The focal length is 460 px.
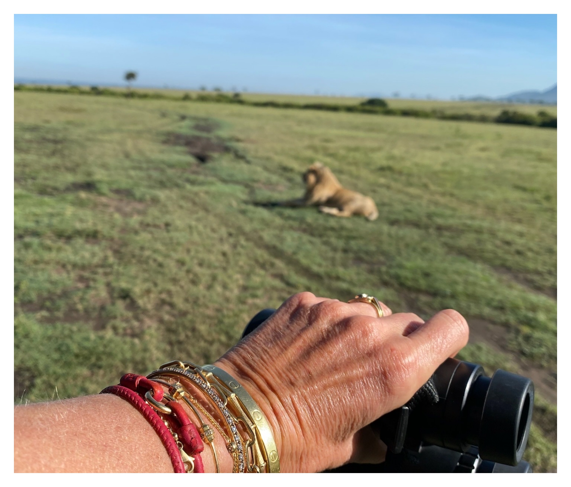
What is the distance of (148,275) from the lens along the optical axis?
5.10 meters

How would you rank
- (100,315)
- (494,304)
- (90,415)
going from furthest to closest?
(494,304)
(100,315)
(90,415)

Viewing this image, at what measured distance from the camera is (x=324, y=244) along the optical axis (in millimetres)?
6688

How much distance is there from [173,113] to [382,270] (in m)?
21.3

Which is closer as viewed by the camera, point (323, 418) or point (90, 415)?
point (90, 415)

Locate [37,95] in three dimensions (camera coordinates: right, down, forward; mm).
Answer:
(-13886, -8285, 25828)

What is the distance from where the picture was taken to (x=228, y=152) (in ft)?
44.7

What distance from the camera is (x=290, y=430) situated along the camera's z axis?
1.06m

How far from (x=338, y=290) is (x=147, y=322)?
2106 millimetres

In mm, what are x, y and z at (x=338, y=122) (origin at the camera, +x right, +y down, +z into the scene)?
(3168, -7192, 27312)

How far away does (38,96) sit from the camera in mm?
25391

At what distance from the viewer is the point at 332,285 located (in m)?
5.27

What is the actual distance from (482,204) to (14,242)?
8.30 m

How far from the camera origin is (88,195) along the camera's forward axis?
791 centimetres

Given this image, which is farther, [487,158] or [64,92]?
[64,92]

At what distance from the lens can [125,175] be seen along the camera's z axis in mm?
9719

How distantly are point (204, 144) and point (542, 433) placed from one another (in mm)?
13228

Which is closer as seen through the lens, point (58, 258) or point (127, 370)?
point (127, 370)

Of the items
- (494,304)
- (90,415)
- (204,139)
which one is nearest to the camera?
(90,415)

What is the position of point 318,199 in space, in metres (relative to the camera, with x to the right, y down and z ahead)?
(0.63, -0.84, 8.82)

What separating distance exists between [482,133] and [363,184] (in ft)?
48.5

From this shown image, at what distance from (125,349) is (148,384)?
3.01m

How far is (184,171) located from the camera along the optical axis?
420 inches
